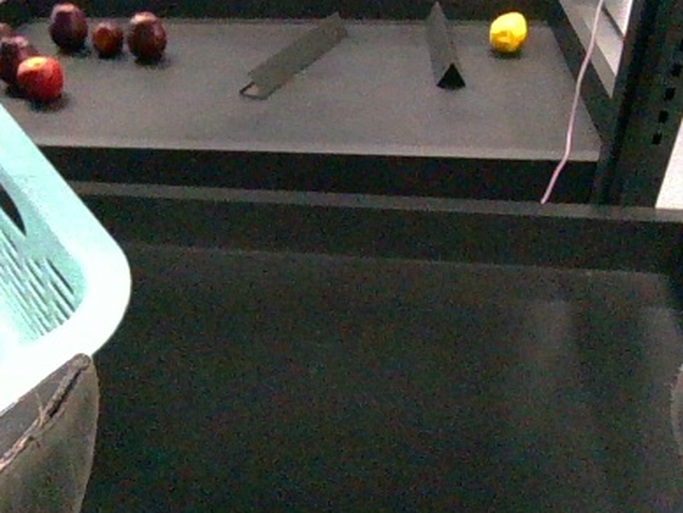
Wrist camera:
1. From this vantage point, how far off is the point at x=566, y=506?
0.547 meters
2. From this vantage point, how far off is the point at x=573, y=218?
0.762 meters
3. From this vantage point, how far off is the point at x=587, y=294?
0.762 meters
